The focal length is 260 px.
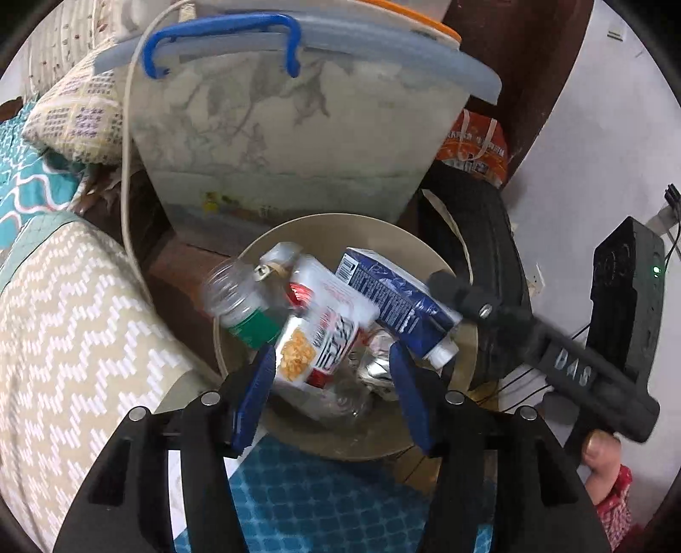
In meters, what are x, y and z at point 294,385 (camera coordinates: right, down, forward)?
(-0.026, 0.066, 0.165)

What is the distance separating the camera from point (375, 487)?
0.394 ft

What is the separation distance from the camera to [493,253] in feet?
1.767

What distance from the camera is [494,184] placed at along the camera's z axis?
0.835m

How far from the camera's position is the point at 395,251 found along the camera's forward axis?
0.264m

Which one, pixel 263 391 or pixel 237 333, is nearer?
pixel 263 391

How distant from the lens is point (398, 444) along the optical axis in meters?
0.151

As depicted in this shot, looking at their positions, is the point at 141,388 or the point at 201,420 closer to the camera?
the point at 201,420

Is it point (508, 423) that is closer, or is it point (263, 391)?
point (508, 423)

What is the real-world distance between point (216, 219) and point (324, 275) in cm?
25.3

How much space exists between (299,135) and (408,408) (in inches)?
9.41

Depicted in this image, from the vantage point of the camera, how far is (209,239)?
0.412 metres

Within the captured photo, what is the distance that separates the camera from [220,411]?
2.74 inches

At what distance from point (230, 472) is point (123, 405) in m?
0.087

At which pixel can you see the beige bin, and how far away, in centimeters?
(324,226), 25.2 centimeters

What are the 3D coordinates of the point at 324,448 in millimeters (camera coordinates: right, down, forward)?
(-6, 102, 141)

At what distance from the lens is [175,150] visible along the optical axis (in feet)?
0.820

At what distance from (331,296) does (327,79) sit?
0.591ft
